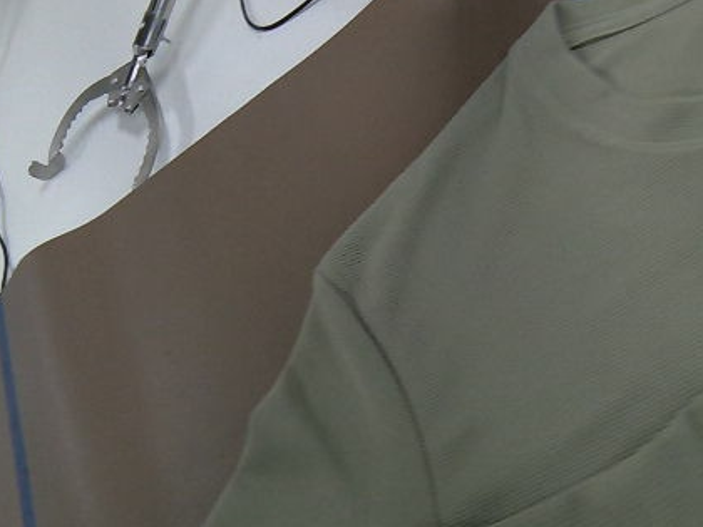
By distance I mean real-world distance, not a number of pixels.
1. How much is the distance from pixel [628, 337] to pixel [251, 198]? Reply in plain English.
distance from pixel [628, 337] to pixel [251, 198] is roughly 223 millimeters
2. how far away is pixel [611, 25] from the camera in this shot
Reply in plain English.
The distance from the camera to pixel [611, 25] is 356 millimeters.
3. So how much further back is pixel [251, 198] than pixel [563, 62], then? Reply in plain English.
Pixel [251, 198] is farther from the camera than pixel [563, 62] by 75 millimeters.
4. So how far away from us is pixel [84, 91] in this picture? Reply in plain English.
The camera's distance to pixel [84, 91] comes out to 702 millimeters.
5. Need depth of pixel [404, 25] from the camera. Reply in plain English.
In this image, the depth of pixel [404, 25] is roughly 419 millimeters.
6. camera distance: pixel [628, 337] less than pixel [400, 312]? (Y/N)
Y
